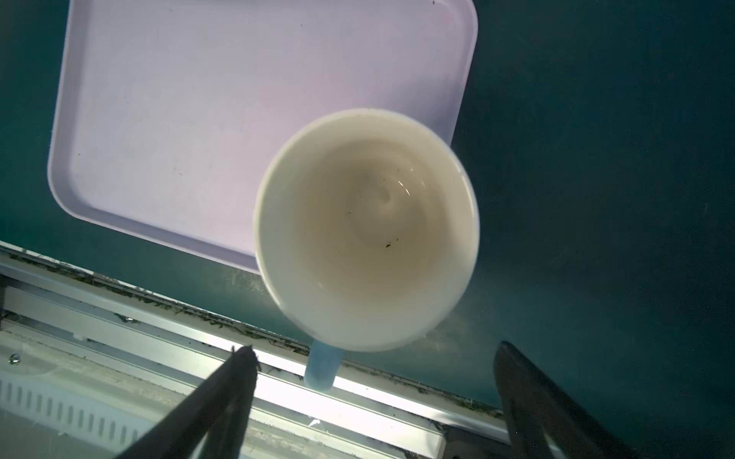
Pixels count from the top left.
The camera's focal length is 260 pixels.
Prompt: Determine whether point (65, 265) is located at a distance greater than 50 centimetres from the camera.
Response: No.

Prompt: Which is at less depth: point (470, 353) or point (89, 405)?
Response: Point (470, 353).

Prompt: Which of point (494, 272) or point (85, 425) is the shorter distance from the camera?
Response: Point (494, 272).

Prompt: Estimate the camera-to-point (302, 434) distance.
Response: 21.2 centimetres.

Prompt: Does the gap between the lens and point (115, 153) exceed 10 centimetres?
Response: Yes.

